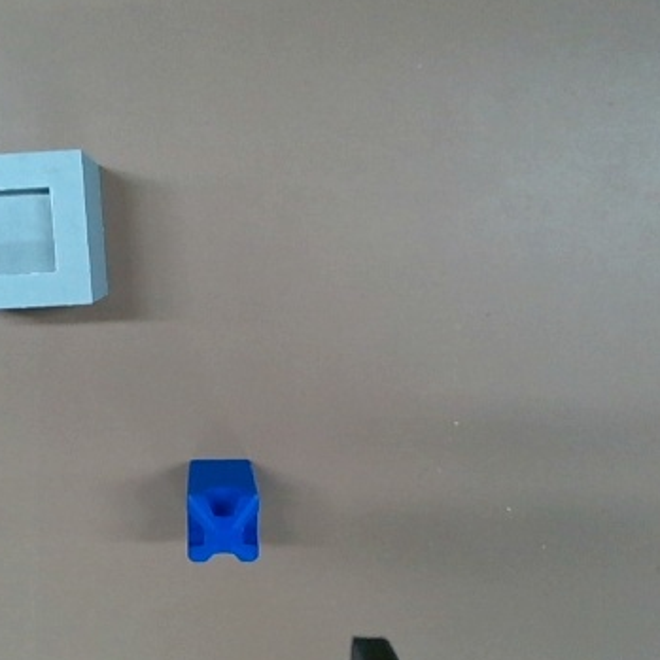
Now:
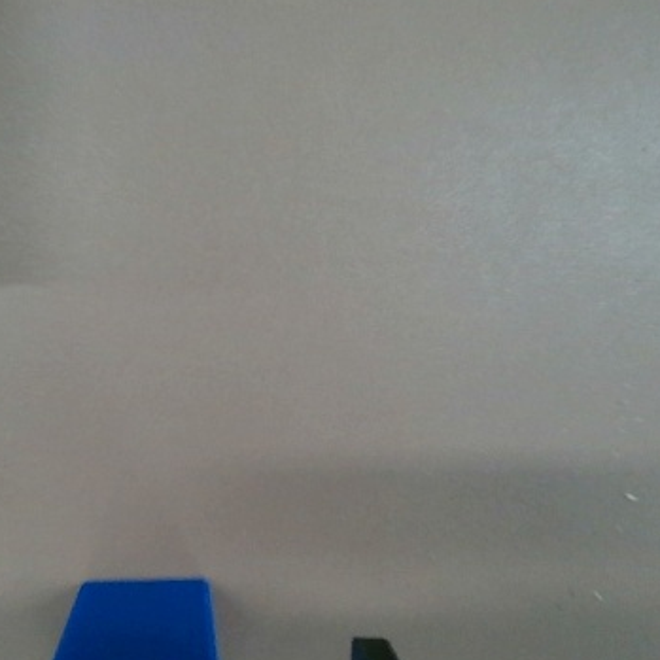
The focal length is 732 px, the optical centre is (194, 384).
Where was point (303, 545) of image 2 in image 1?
[296, 443]
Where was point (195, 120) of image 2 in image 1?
[247, 242]
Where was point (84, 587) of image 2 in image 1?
[192, 462]
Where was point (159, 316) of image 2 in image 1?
[229, 335]
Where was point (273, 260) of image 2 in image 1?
[283, 308]
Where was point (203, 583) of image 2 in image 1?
[248, 460]
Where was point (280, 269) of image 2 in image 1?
[287, 313]
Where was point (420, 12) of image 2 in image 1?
[356, 189]
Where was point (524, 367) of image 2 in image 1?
[404, 360]
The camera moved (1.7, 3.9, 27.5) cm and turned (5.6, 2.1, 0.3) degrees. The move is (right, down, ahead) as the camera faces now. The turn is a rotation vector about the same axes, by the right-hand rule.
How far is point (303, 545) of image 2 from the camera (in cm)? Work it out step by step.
Match in image 1: (296, 443)
Lens distortion: small
Without the rotation = (296, 443) rotated by (-5.6, -2.1, -0.3) degrees = (270, 515)
Disparity in x = 270 − 303 = -33 px
Pixels from centre = 270 − 194 = 76 px
Depth = (focal length × move right − pixels from centre × move ahead) ÷ disparity = (732 × 1.7 − 76 × 27.5) ÷ (-33) = (1244.4 − 2090) ÷ (-33) = -845.6 ÷ (-33) = 25.6 cm
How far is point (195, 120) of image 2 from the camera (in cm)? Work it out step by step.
Match in image 1: (247, 242)
Lens distortion: small
Without the rotation = (247, 242) rotated by (-5.6, -2.1, -0.3) degrees = (219, 315)
Disparity in y = 315 − 120 = 195 px
Pixels from centre = 315 − 384 = -69 px
Depth = (focal length × move down − pixels from centre × move ahead) ÷ disparity = (732 × 3.9 − (-69) × 27.5) ÷ 195 = (2854.8 − (-1897.5)) ÷ 195 = 4752.3 ÷ 195 = 24.4 cm
